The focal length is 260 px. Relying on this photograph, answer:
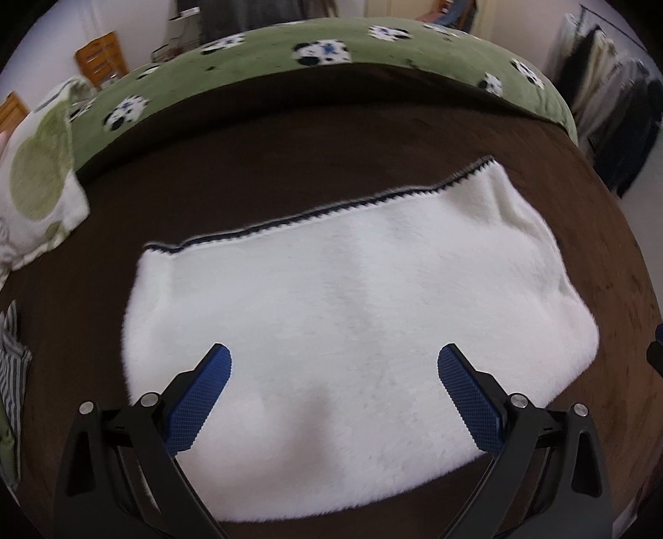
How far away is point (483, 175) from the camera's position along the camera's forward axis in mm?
280

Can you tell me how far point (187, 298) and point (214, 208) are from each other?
13.5cm

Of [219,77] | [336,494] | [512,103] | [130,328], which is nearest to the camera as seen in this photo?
[336,494]

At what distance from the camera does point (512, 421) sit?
57 millimetres

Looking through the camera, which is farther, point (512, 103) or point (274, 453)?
point (512, 103)

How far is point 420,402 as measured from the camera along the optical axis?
0.652 ft

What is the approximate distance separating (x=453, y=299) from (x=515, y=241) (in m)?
0.118

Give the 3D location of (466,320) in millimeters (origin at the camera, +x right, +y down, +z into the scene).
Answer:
(135, 51, 230)

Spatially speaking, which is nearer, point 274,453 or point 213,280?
point 274,453

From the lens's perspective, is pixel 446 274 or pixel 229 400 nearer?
pixel 229 400

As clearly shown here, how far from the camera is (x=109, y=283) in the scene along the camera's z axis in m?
0.264

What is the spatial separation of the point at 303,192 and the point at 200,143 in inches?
9.74

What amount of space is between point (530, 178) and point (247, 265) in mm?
504

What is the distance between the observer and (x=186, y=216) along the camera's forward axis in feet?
1.022

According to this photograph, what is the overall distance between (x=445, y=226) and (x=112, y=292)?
444 millimetres

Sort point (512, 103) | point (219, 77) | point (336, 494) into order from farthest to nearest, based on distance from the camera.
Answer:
point (512, 103)
point (219, 77)
point (336, 494)

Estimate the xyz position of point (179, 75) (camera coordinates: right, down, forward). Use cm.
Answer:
(-28.7, -37.0, 31.9)

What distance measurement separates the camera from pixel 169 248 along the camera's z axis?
26.6 cm

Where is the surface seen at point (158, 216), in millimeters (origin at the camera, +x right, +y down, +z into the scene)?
(-257, -79, 314)

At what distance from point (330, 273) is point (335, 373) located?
3.83 inches

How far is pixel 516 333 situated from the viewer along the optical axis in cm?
22.4

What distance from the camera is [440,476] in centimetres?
16.2

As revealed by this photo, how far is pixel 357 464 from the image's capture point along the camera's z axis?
0.574 feet
